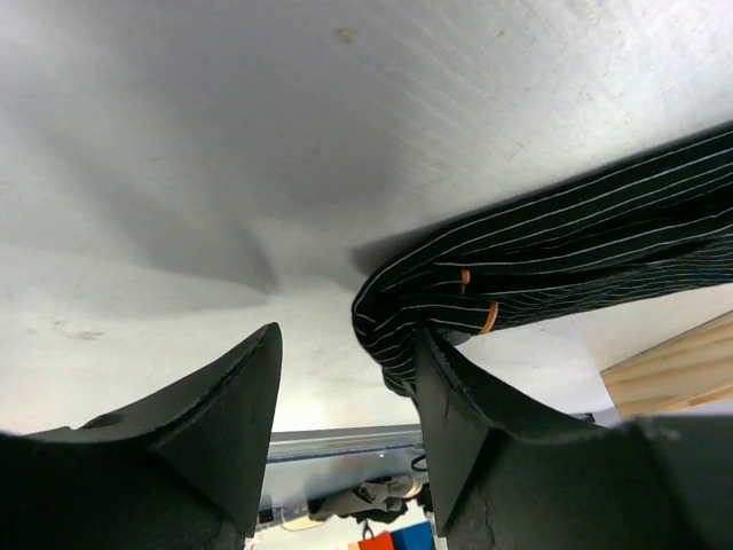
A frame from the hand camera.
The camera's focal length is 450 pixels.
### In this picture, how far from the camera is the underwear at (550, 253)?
Around 15.7 cm

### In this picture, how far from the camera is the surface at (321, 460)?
Around 50.3 cm

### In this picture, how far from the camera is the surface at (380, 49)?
Around 8.6 cm

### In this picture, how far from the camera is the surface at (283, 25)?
Around 7.7 cm

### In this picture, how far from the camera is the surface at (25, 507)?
Around 4.2 cm

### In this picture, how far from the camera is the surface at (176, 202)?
Around 10.8 cm

